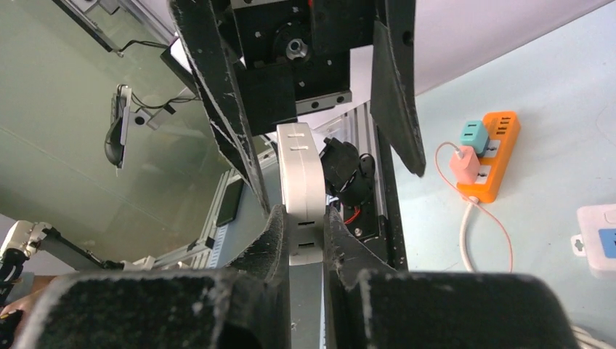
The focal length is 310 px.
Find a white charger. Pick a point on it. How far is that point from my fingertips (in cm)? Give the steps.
Where the fingertips would meet: pixel (309, 211), depth: about 14.9 cm
White charger: pixel (593, 243), depth: about 33.8 cm
Ahead = object depth - fingertip depth = 33.8 - 14.9 = 18.9 cm
Right of the fingertips: about 31.0 cm
Down from the fingertips: about 5.7 cm
Total distance = sqrt(ahead^2 + right^2 + down^2) = sqrt(18.9^2 + 31.0^2 + 5.7^2) = 36.8 cm
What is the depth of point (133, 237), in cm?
170.6
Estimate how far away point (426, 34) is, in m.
0.692
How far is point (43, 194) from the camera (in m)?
1.445
